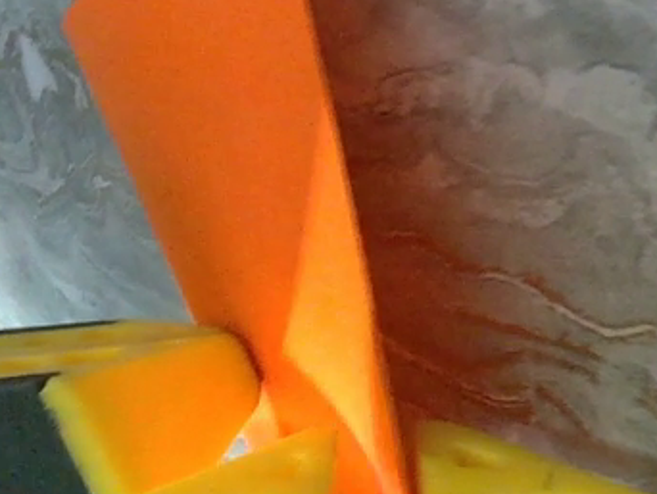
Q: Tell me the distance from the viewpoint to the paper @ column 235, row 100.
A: 12.3 cm
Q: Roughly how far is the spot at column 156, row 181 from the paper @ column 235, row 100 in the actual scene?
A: 4.1 cm
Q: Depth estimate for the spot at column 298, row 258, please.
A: 12.4 cm
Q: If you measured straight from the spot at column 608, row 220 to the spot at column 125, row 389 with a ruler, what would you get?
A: 8.6 cm
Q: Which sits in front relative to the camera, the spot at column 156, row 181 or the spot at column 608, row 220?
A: the spot at column 608, row 220
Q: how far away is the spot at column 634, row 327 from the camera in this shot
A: 8.2 cm
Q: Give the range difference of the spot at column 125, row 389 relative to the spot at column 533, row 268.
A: 4.0 cm
